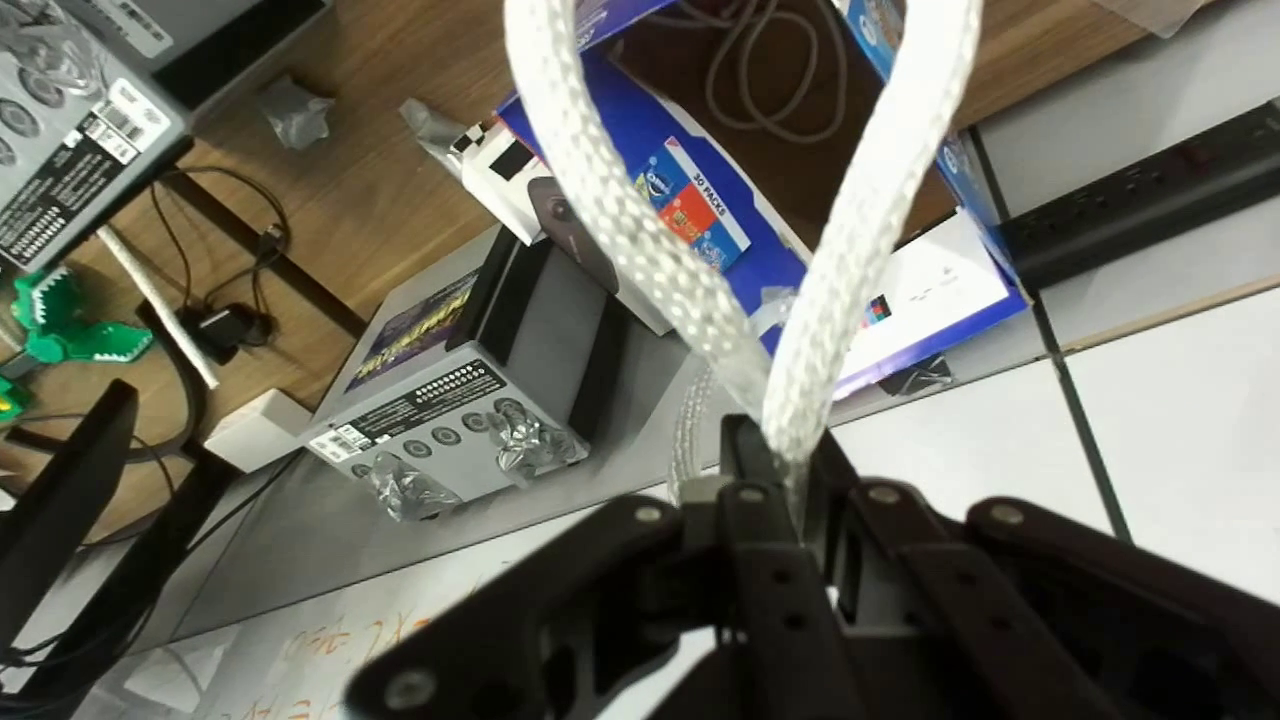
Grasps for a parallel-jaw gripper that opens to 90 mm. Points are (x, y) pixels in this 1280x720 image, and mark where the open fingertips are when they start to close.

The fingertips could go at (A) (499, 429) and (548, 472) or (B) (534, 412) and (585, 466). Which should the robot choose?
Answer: A

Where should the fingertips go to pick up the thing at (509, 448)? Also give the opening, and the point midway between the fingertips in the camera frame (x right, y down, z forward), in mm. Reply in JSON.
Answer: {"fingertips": [[504, 422], [553, 475]], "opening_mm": 69, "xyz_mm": [-90, 68, 583]}

